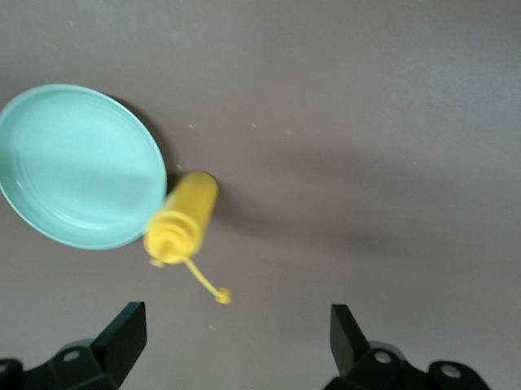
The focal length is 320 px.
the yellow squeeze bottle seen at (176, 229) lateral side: Left
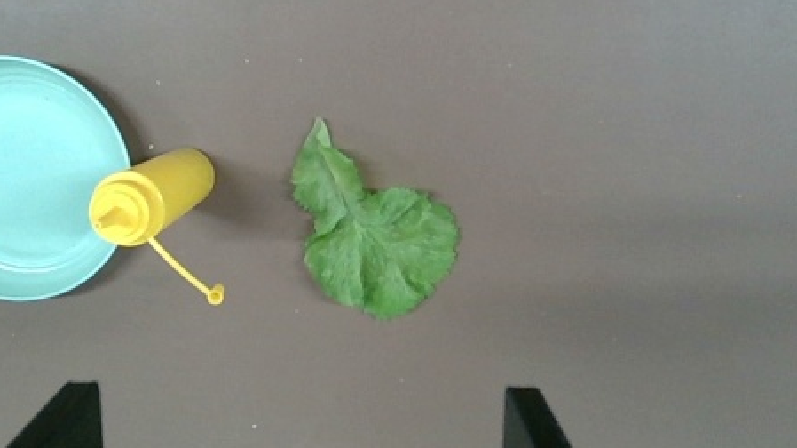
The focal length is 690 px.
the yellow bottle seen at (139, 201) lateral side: Left
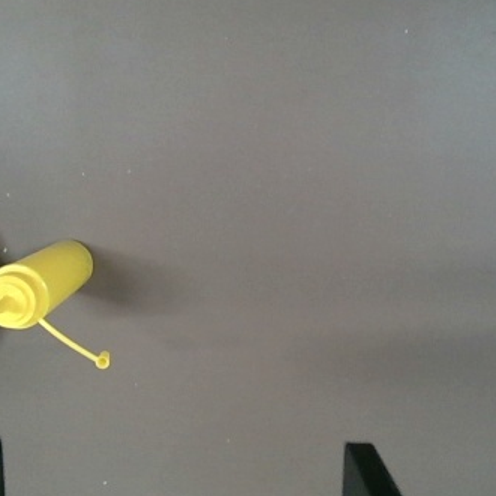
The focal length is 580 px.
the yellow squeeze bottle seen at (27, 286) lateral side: Left
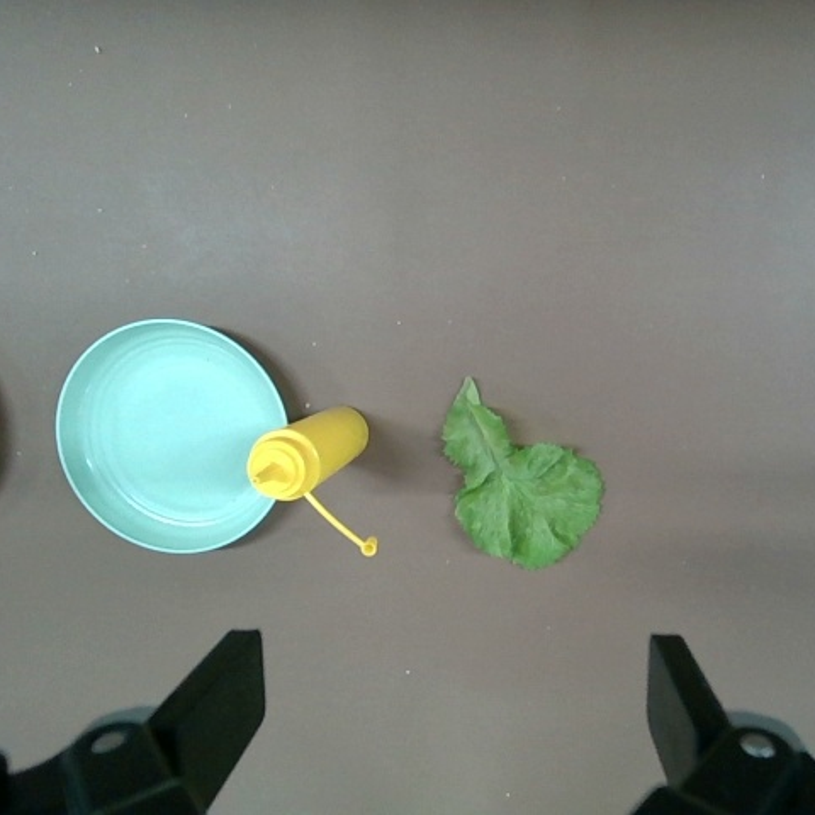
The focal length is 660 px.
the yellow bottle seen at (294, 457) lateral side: Left
